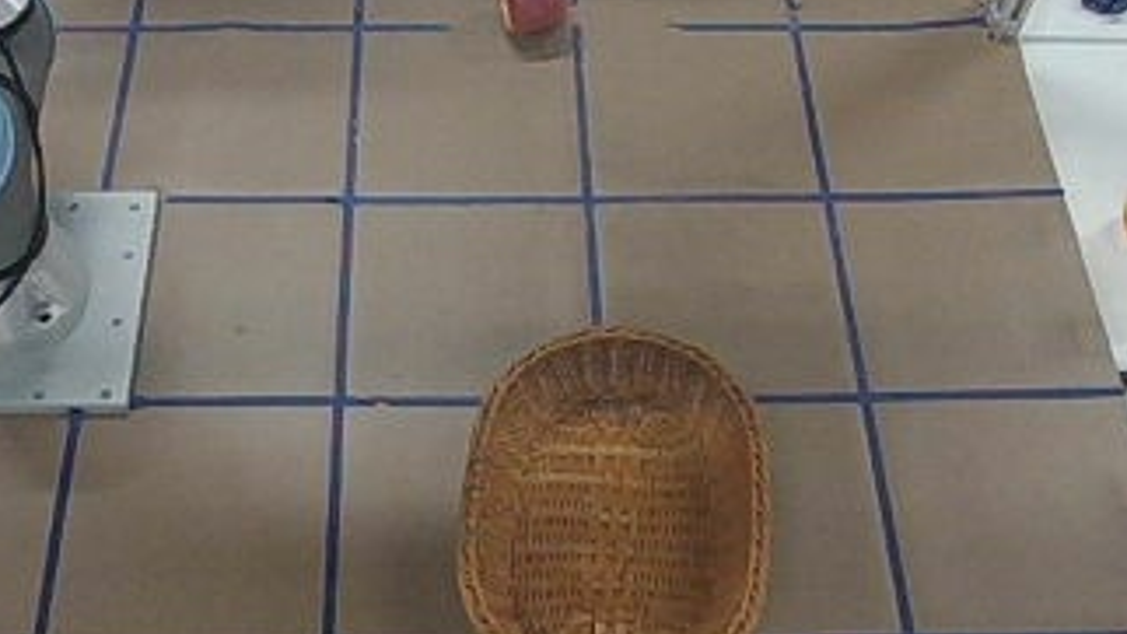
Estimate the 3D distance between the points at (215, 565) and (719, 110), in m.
0.71
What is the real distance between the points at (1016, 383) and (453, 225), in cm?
55.1
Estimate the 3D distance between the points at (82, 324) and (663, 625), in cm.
60.1
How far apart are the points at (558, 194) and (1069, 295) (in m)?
0.50
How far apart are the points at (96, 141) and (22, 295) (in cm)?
27.0
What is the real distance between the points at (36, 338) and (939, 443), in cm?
82.4
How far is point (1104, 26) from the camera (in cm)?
152.5
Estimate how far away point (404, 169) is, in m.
1.32
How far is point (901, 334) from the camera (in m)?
1.22
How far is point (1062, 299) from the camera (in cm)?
122.8
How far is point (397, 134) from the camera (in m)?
1.34
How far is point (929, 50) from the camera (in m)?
1.40
